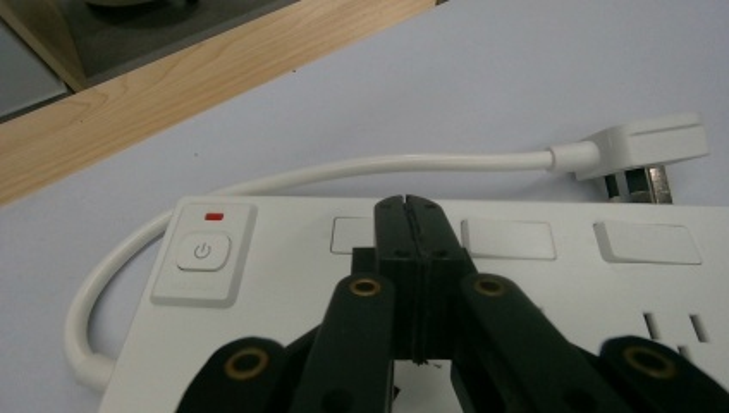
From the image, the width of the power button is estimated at 1.8 centimetres.
